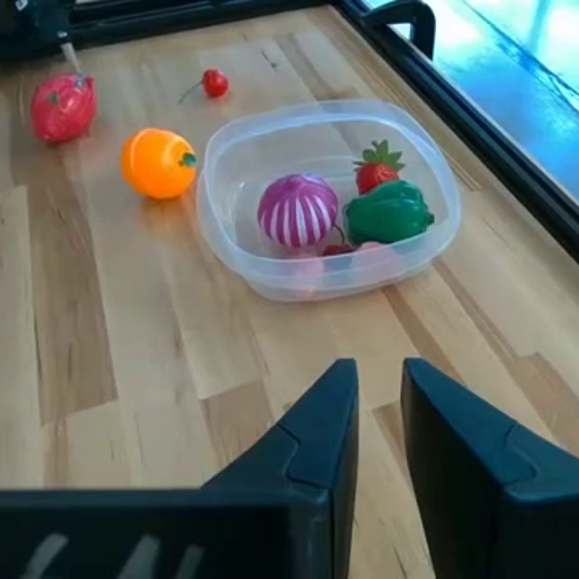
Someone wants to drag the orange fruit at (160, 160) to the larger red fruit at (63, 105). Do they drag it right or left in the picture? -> Left
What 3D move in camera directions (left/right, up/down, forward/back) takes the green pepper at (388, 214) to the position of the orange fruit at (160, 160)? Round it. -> Left by 16 cm, then up by 5 cm, then forward by 4 cm
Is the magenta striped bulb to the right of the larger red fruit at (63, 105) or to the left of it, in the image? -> Right
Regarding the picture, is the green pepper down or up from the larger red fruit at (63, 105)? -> Down
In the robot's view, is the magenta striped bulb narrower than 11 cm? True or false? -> True
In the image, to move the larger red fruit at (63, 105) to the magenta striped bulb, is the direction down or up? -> Down
